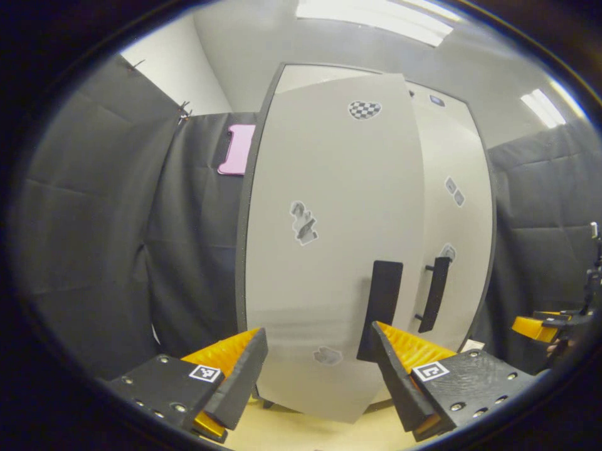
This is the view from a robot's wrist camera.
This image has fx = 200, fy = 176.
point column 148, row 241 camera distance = 772mm.
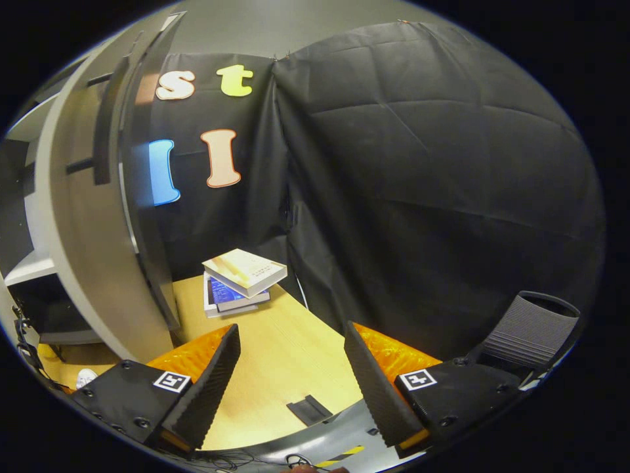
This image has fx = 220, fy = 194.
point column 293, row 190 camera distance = 955mm.
